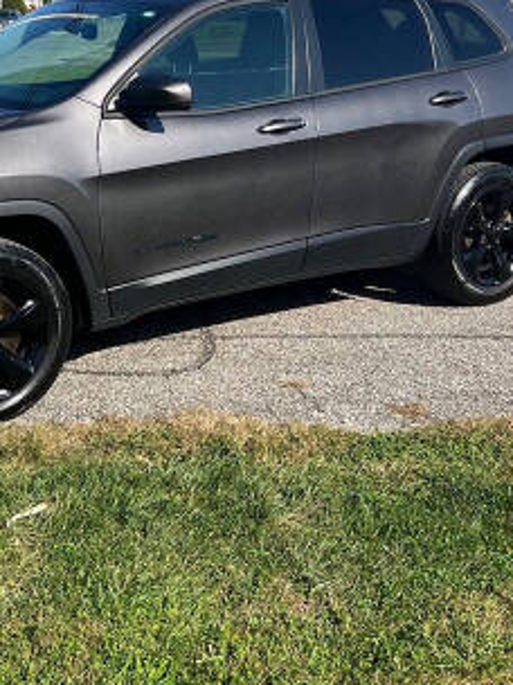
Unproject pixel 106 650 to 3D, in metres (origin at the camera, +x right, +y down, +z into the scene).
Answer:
(-0.38, 0.78, 2.73)

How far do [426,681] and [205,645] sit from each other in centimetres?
55

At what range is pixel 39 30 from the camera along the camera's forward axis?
16.5 feet

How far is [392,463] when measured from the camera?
383cm

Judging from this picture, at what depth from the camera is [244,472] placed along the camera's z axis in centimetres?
370

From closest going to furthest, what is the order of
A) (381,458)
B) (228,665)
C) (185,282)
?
1. (228,665)
2. (381,458)
3. (185,282)

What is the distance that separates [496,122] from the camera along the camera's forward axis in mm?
5538

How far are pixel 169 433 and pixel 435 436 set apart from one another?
39.5 inches

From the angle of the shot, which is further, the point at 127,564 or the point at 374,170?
the point at 374,170

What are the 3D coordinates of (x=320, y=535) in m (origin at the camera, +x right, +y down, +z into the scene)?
(0.19, 0.58, 3.30)

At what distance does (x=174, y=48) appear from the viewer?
4.46m

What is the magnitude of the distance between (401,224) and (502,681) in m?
2.95

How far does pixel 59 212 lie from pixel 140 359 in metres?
1.06

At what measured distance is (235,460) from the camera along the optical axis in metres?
3.78

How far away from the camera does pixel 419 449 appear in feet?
12.9

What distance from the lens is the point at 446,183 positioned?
5.42 m

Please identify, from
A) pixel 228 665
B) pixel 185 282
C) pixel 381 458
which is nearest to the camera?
pixel 228 665

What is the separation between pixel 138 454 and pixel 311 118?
1.86m

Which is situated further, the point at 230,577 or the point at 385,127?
the point at 385,127

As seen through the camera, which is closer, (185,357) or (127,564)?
(127,564)

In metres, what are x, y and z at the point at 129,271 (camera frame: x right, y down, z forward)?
(-0.54, -0.30, 4.38)

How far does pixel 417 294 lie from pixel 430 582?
3.18 meters

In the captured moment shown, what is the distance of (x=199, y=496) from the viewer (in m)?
3.52
